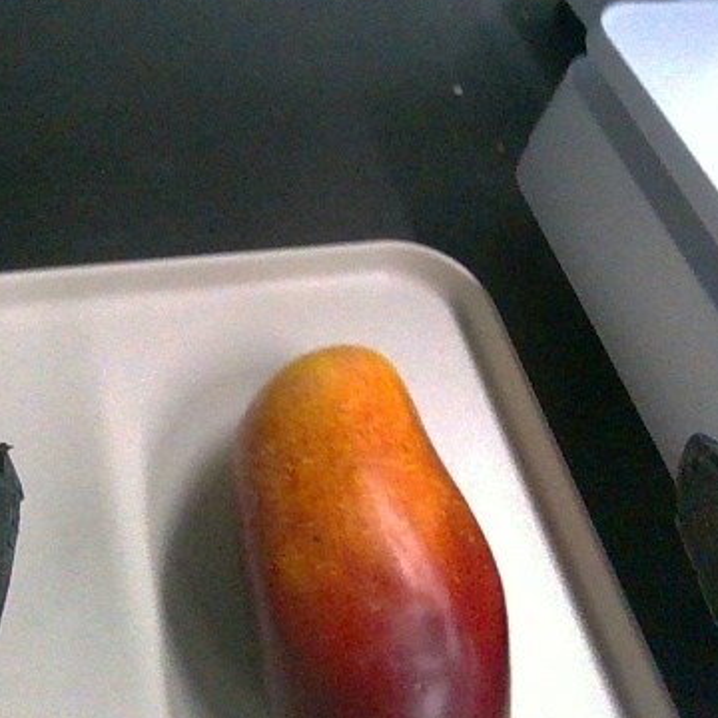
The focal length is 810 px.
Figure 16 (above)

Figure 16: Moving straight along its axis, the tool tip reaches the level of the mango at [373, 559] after 0.048 m.
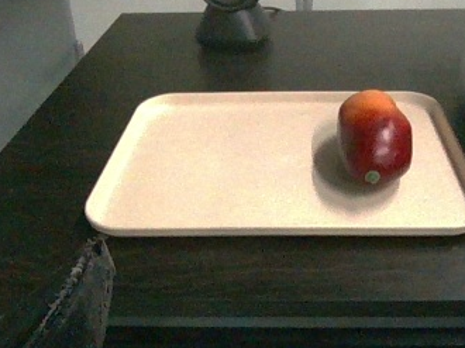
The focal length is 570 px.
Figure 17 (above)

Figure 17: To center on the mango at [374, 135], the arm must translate right.
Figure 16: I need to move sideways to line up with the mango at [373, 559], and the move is 0.013 m right.
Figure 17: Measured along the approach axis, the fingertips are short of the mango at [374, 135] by 0.299 m.
